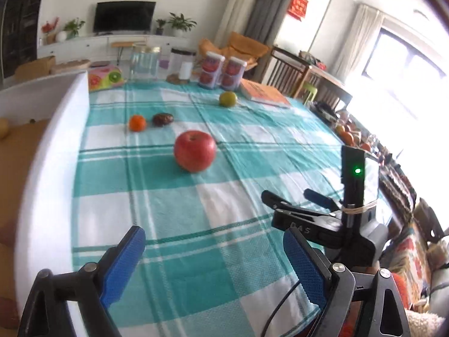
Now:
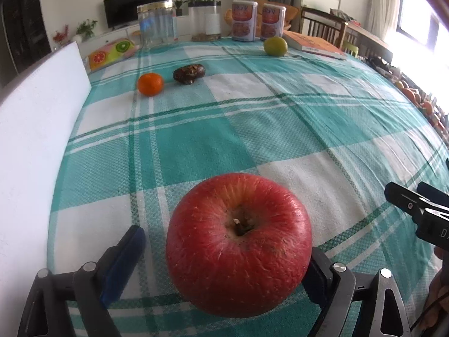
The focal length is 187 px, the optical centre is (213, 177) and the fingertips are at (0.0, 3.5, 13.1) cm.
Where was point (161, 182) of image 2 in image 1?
[146, 189]
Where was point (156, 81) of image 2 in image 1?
[142, 122]
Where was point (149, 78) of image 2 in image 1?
[138, 119]
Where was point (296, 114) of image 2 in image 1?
[225, 157]
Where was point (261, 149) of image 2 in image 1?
[198, 176]
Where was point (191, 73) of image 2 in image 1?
[165, 121]
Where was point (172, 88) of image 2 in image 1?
[151, 128]
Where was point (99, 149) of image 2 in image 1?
[105, 163]
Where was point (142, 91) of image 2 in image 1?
[132, 128]
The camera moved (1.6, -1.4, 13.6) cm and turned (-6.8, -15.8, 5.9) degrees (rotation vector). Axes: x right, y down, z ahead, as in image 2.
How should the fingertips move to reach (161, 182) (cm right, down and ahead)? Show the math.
Same point in image 1: (146, 189)
Lens distortion: too large to triangulate
Estimated depth ≈ 13.7 cm
Right of the camera = (x − centre x) × depth ÷ focal length = (161 − 213) × 13.7 ÷ 187 = -3.8 cm
Down from the camera = (y − centre y) × depth ÷ focal length = (182 − 177) × 13.7 ÷ 187 = 0.4 cm
Offset = (right, down, depth) − fingertips = (-3.8, 0.4, 13.7) − (0.0, 3.5, 13.1) = (-3.8, -3.1, 0.6) cm
Would the fingertips close on that exact spot? no
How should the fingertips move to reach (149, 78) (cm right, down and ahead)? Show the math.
Same point in image 1: (138, 119)
Lens distortion: significant, but it mostly cancels in the depth
Without the rotation = (138, 119) rotated by (6.8, 15.8, -5.9) degrees = (185, 104)
Parallax in x = 185 − 149 = 36 px
Pixels from centre = 185 − 213 = -28 px
Depth = (focal length × move right − pixels from centre × move ahead) ÷ parallax = (187 × 1.6 − (-28) × 13.6) ÷ 36 = (299.2 − (-380.8)) ÷ 36 = 680 ÷ 36 = 18.9 cm
Right of the camera ≈ -7.5 cm
Down from the camera ≈ -11.6 cm
Offset = (right, down, depth) − fingertips = (-7.5, -11.6, 18.9) − (0.0, 3.5, 13.1) = (-7.5, -15.1, 5.8) cm
Would the fingertips close on that exact spot? no
